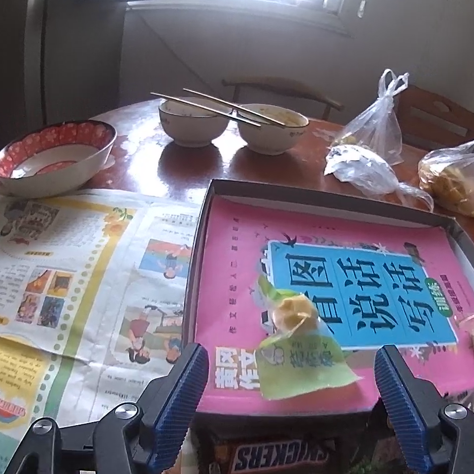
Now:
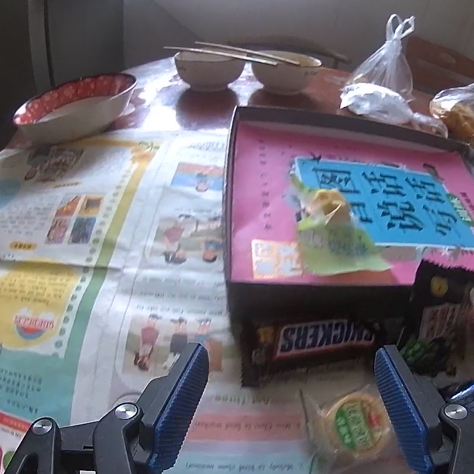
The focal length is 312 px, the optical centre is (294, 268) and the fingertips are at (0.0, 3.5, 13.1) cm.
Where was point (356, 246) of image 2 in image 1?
[321, 355]
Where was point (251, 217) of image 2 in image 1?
[216, 317]
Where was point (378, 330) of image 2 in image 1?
[333, 449]
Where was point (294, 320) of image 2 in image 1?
[249, 440]
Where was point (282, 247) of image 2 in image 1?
[244, 355]
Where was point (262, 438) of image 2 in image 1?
out of view
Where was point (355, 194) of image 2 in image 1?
[328, 287]
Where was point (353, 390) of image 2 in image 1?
out of view
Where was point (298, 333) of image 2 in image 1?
[253, 453]
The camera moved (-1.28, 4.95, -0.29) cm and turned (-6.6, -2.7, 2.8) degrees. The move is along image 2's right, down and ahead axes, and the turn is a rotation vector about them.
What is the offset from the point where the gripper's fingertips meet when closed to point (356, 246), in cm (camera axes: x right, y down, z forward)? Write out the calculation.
In image 1: (321, 355)
Lens distortion: small
Without the rotation = (321, 355) rotated by (6.6, 2.7, -2.8) degrees = (338, 316)
Parallax in y = 316 − 246 = 70 px
Pixels from centre = 316 − 268 = 48 px
Depth = (focal length × move down − pixels from centre × move ahead) / parallax = (312 × 4.95 − 48 × (-0.29)) / 70 = (1544.4 − (-13.92)) / 70 = 1558.32 / 70 = 22.3 cm
Right of the camera = (x − centre x) × depth / focal length = (356 − 294) × 22.3 / 312 = 4.4 cm
Down from the camera = (y − centre y) × depth / focal length = (246 − 268) × 22.3 / 312 = -1.6 cm
From the fingertips = (right, down, depth) − fingertips = (4.4, -1.6, 22.3) − (0.0, 3.5, 13.1) = (4.4, -5.1, 9.2) cm
If I closed now, would that point be between the fingertips? no
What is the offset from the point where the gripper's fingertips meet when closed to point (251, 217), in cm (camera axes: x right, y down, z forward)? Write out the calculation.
In image 1: (216, 317)
Lens distortion: small
Without the rotation = (216, 317) rotated by (6.6, 2.7, -2.8) degrees = (234, 284)
Parallax in y = 284 − 217 = 67 px
Pixels from centre = 284 − 268 = 16 px
Depth = (focal length × move down − pixels from centre × move ahead) / parallax = (312 × 4.95 − 16 × (-0.29)) / 67 = (1544.4 − (-4.64)) / 67 = 1549.04 / 67 = 23.1 cm
Right of the camera = (x − centre x) × depth / focal length = (251 − 294) × 23.1 / 312 = -3.2 cm
Down from the camera = (y − centre y) × depth / focal length = (217 − 268) × 23.1 / 312 = -3.8 cm
From the fingertips = (right, down, depth) − fingertips = (-3.2, -3.8, 23.1) − (0.0, 3.5, 13.1) = (-3.2, -7.3, 10.0) cm
If I closed now, would that point be between the fingertips? no
